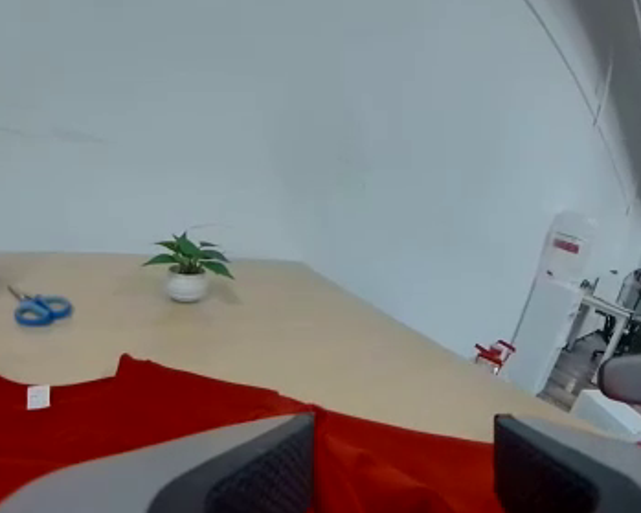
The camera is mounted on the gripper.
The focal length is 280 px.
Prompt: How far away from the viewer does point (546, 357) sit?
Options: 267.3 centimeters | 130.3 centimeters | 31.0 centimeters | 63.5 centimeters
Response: 130.3 centimeters

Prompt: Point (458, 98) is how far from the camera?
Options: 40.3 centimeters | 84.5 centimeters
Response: 84.5 centimeters

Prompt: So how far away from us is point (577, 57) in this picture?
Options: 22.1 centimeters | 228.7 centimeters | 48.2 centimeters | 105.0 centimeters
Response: 105.0 centimeters

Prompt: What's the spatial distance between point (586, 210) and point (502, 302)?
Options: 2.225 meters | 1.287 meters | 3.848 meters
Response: 1.287 meters

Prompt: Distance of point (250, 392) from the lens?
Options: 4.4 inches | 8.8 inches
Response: 8.8 inches

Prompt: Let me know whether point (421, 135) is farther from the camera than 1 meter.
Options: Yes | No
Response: No

